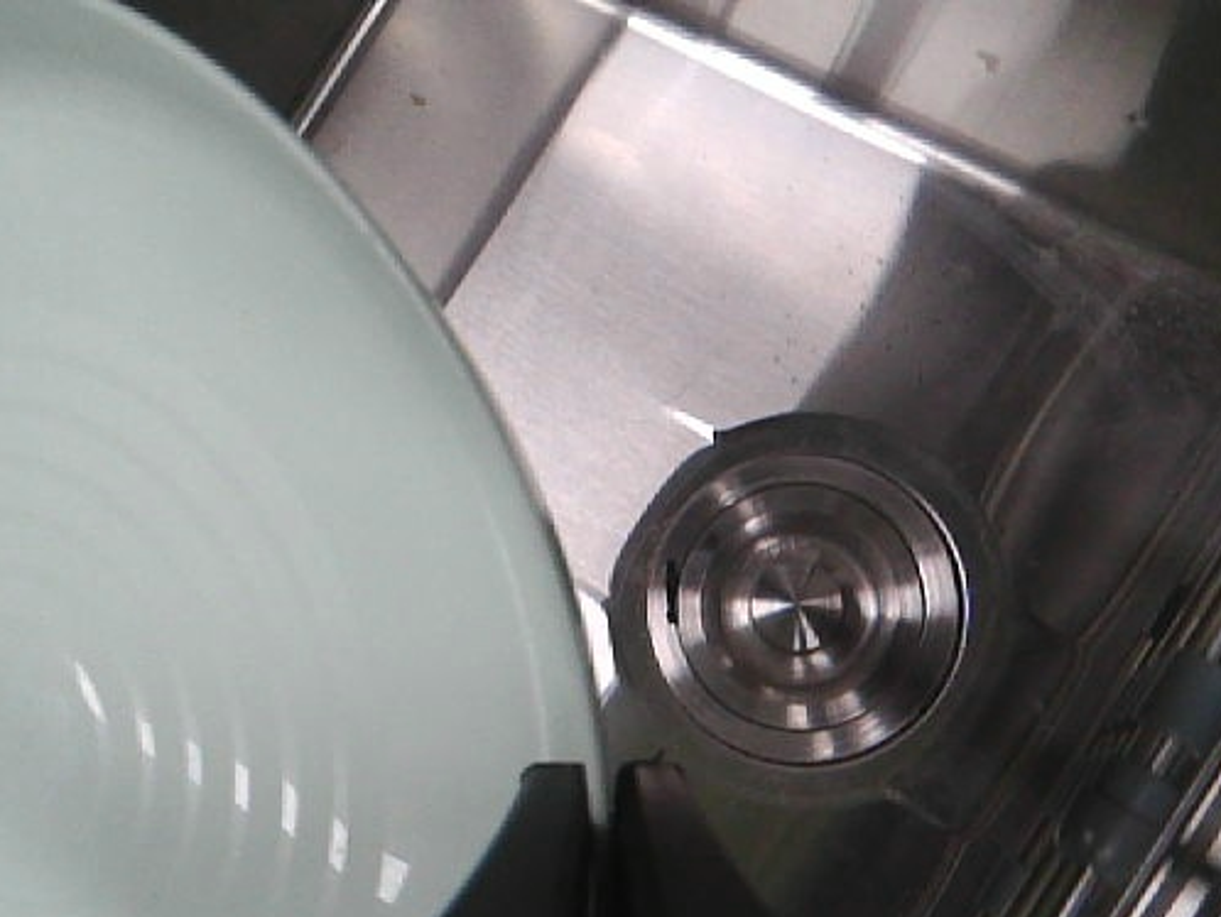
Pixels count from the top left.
Stitching this image onto the left end of a panorama, would the round drain sit nearer the stitch line than the far edge?
Answer:
Yes.
Does a leftward nudge carry the round drain away from the centre or toward the centre of the image?
Answer:
Toward the centre.
